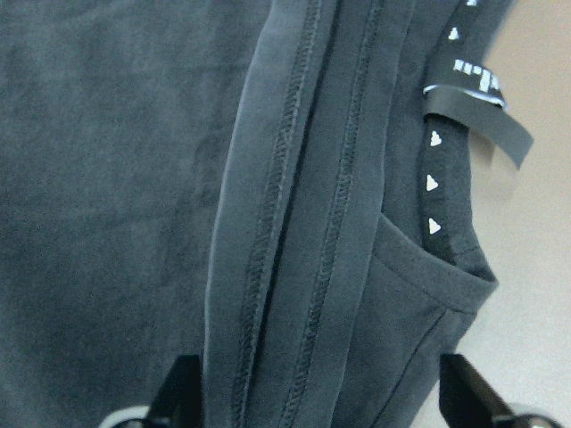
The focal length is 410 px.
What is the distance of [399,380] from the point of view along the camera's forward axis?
0.520 ft

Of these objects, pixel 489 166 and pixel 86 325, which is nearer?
pixel 86 325

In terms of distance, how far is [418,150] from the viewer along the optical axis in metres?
0.190

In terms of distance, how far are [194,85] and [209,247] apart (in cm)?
7.4

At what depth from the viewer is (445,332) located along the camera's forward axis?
163 mm

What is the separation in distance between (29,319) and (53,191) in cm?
5.1

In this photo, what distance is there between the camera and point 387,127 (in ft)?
0.617

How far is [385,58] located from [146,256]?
139 mm

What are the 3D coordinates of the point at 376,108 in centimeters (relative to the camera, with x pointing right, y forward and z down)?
(4.0, 18.5, -4.7)

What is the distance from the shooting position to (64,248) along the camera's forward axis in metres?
0.162

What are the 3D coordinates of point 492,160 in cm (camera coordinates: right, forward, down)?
(9.7, 19.4, -2.5)

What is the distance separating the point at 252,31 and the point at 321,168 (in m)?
0.074

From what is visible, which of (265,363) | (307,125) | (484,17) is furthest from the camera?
(484,17)

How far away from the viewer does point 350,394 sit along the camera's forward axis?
157 mm

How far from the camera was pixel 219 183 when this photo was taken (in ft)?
0.562

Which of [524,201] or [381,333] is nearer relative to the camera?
[381,333]

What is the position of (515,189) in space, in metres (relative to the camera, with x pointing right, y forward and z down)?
(0.106, 0.191, -0.011)

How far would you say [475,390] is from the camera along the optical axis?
4.37 inches

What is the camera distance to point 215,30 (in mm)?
191

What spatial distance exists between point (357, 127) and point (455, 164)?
0.048 m

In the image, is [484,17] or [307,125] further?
[484,17]

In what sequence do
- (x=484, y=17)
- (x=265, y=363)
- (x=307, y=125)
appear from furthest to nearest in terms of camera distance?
(x=484, y=17)
(x=307, y=125)
(x=265, y=363)

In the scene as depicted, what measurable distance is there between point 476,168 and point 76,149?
178mm
